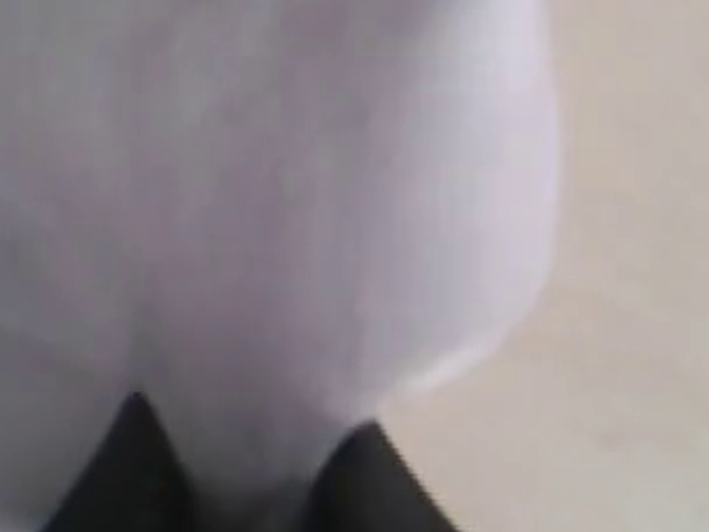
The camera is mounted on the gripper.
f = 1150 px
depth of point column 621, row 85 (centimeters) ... 17.4
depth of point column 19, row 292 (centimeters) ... 14.5
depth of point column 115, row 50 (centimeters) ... 14.8
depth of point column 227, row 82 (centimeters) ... 15.1
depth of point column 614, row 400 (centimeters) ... 18.1
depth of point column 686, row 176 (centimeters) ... 17.9
